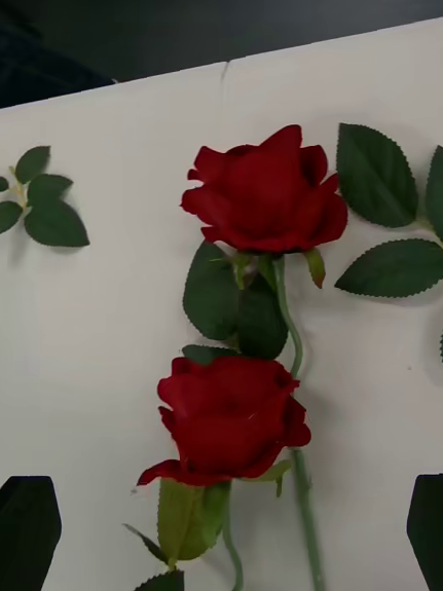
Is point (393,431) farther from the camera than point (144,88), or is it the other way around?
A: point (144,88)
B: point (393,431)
A: point (144,88)
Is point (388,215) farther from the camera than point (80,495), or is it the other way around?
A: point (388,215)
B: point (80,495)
B: point (80,495)
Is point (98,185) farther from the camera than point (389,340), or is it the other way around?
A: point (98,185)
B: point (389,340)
A: point (98,185)
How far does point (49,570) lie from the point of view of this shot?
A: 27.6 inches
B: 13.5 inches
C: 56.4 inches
B: 13.5 inches
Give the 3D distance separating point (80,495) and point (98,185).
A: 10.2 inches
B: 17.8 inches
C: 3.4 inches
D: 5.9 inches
A: 10.2 inches
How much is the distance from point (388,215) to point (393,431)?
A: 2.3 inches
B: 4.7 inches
B: 4.7 inches
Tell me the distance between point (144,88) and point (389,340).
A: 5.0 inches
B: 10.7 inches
B: 10.7 inches
